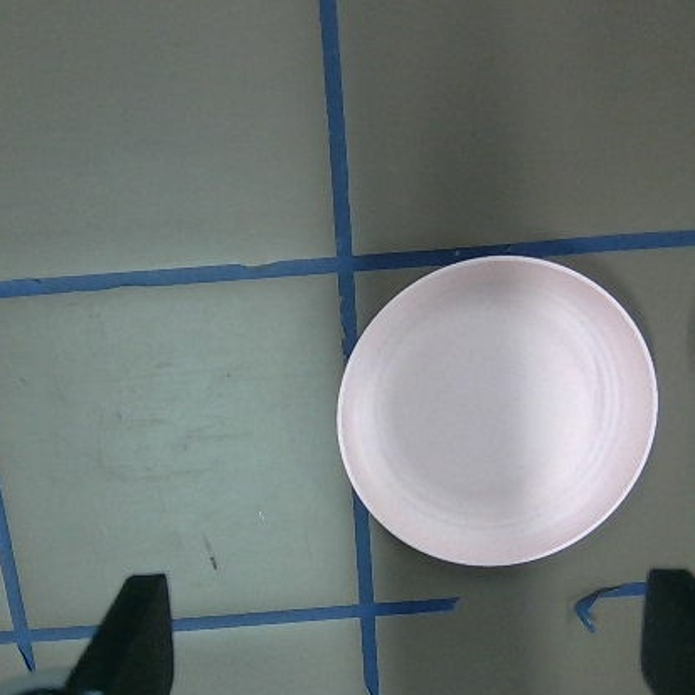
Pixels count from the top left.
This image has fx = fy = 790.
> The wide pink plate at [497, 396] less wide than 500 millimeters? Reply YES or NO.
YES
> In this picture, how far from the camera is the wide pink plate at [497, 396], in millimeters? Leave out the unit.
502
